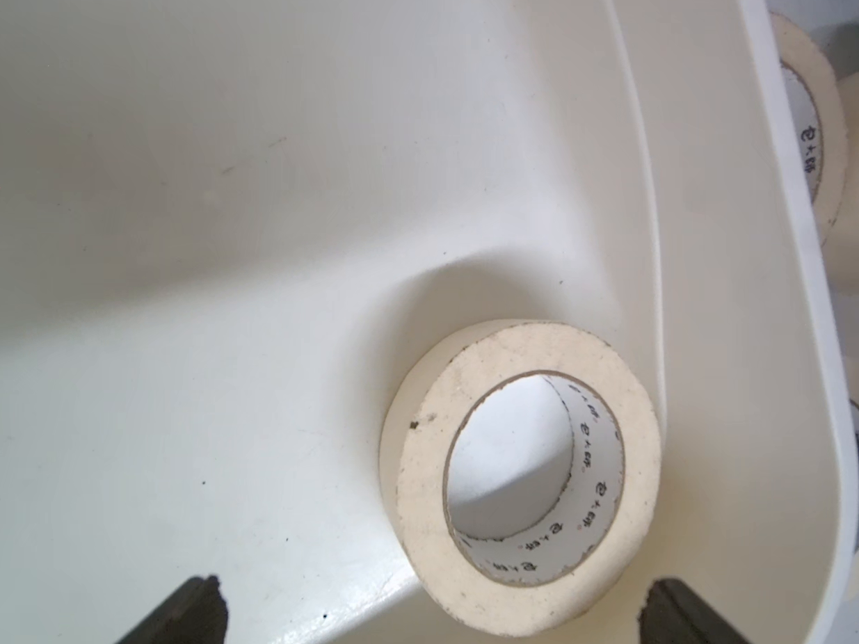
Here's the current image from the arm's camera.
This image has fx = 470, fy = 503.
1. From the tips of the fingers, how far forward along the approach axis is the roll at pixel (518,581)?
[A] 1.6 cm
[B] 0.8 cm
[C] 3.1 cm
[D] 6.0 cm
[D]
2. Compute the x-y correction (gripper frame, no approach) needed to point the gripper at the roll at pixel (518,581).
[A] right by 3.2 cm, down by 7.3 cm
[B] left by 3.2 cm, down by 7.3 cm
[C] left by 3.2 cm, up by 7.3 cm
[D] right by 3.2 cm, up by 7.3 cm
[A]
